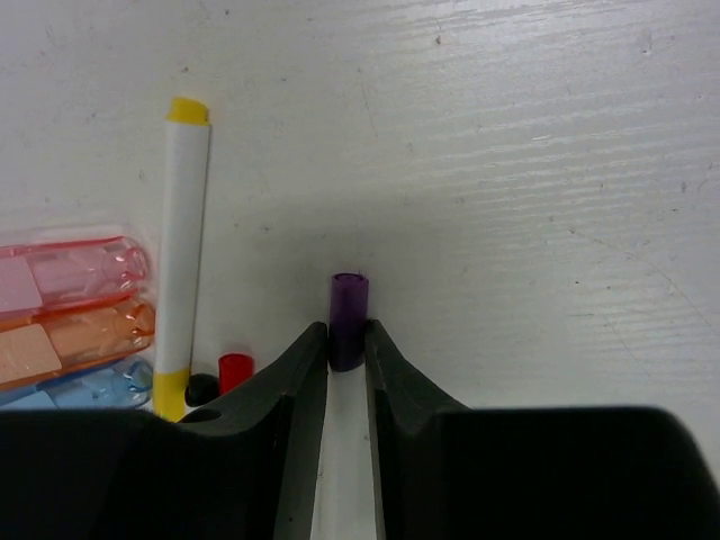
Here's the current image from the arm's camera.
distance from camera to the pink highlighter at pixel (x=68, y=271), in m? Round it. Roughly 0.15 m from the viewpoint.
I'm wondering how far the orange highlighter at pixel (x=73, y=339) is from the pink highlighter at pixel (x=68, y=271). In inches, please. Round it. It comes to 1 in.
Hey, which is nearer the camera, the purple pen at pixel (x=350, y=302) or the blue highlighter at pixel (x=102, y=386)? Looks like the purple pen.
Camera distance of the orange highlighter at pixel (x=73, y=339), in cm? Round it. Depth: 16 cm.
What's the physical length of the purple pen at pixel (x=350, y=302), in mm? I'd put the purple pen at pixel (x=350, y=302) at 33 mm.
